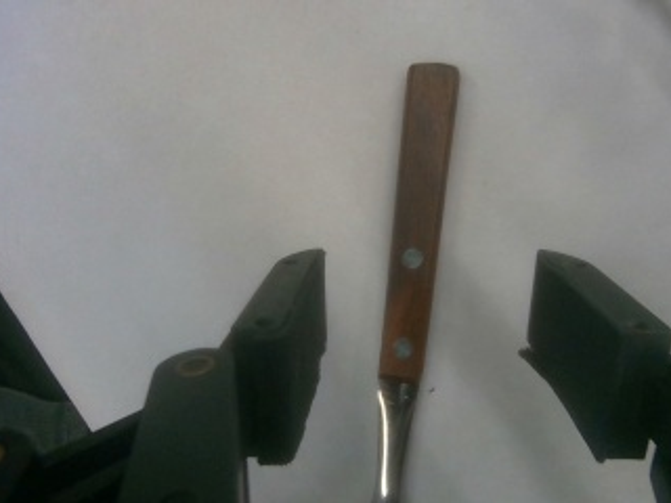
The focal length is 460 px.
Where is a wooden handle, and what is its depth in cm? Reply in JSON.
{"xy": [433, 78], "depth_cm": 14.4}
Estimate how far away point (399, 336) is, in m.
0.144
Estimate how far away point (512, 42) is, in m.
0.150
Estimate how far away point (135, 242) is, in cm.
15.8
